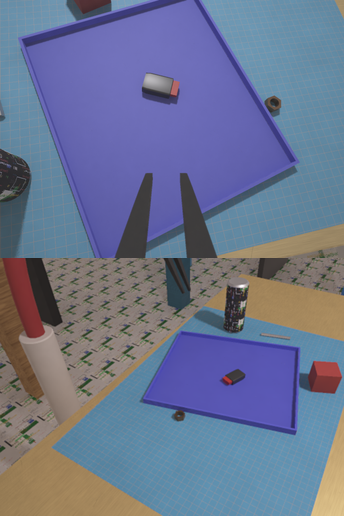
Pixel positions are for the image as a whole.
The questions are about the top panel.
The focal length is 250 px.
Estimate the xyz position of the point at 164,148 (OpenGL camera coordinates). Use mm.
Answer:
(-9, -24, -315)

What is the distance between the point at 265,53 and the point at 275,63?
0.021 m

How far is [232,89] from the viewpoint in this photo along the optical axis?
13.89 inches

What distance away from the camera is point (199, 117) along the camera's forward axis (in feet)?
1.094

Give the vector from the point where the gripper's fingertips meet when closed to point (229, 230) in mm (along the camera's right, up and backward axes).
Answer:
(72, -93, -153)

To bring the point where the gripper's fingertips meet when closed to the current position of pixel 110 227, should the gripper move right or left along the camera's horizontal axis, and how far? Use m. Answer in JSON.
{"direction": "left", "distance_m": 0.066}

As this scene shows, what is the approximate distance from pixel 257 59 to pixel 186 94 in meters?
0.129

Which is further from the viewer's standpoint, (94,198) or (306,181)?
(306,181)

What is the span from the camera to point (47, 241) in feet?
0.890

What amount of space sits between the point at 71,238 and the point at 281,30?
42.1 centimetres

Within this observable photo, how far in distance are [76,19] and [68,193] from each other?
24.7 centimetres

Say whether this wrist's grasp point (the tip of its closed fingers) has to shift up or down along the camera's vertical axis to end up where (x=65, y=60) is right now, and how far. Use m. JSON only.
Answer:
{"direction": "up", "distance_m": 0.120}

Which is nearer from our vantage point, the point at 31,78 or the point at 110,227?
the point at 110,227

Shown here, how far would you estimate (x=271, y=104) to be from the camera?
356mm

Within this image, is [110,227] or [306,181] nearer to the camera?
[110,227]

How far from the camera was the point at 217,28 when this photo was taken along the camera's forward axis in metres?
0.370

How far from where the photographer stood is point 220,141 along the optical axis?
326mm

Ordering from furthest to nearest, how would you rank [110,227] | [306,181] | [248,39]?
1. [248,39]
2. [306,181]
3. [110,227]

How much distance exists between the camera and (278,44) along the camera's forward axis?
390 millimetres

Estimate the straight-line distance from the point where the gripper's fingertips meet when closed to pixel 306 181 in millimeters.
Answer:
259

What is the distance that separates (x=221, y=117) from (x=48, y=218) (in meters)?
0.243

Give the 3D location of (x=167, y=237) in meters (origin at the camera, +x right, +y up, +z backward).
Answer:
(-0.006, -0.124, -0.286)

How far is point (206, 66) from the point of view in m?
0.360

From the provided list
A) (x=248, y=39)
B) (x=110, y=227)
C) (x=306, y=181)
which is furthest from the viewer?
(x=248, y=39)

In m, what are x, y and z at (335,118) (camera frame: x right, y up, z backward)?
(0.237, 0.016, -0.360)

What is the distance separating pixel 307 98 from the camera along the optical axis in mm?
366

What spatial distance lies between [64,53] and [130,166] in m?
0.182
